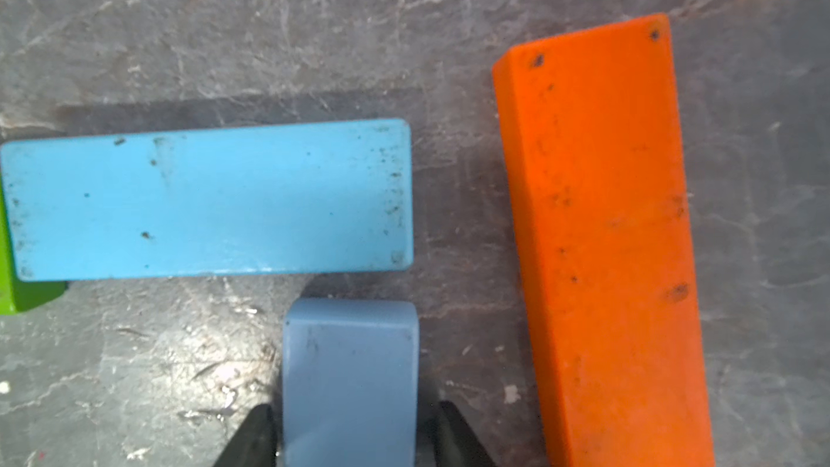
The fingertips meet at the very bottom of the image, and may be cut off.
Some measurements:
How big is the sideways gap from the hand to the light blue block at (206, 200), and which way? Laterally, the light blue block at (206, 200) lies away from the gripper tips by 33 mm to the left.
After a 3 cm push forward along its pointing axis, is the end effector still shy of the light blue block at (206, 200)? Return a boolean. false
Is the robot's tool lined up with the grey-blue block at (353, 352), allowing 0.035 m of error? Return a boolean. true
